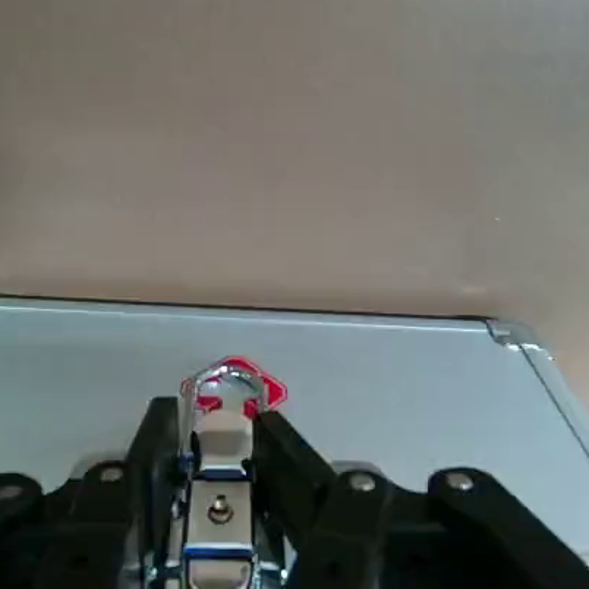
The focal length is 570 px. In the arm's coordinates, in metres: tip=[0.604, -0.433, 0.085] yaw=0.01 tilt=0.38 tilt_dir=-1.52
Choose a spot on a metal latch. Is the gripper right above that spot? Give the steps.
Metal latch: at (220, 509)
Where the gripper would land: (224, 429)
Gap right in the image ≈ 0.000 m
Gap up in the image ≈ -0.003 m
Image right, in the arm's axes = (cos(yaw), sin(yaw)) = (cos(0.01), sin(0.01)) = (1.000, 0.010)
Image up, in the arm's axes = (-sin(yaw), cos(yaw)) = (-0.010, 1.000)
Move = gap right * image right + gap up * image up = 0.000 * (1.000, 0.010) + (-0.003) * (-0.010, 1.000) = (0.000, -0.003) m
Goal = tip + move = (0.604, -0.433) + (0.000, -0.003) = (0.604, -0.436) m
Length of the move = sqrt(0.000^2 + (-0.003)^2) = 0.003 m
Lined up (within 0.02 m)? 0.003 < 0.02, so yes
